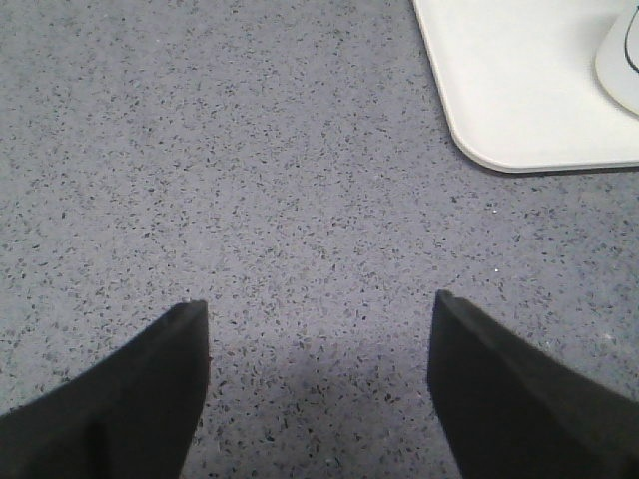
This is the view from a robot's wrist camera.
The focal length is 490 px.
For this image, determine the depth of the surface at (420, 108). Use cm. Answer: Roughly 32.1 centimetres.
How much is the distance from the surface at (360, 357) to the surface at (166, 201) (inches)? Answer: Roughly 5.4 inches.
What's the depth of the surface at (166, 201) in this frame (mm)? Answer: Roughly 276 millimetres.
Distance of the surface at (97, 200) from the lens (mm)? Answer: Roughly 274 millimetres.
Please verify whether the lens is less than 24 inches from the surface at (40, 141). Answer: Yes.
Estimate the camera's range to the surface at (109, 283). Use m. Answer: Roughly 0.249 metres.
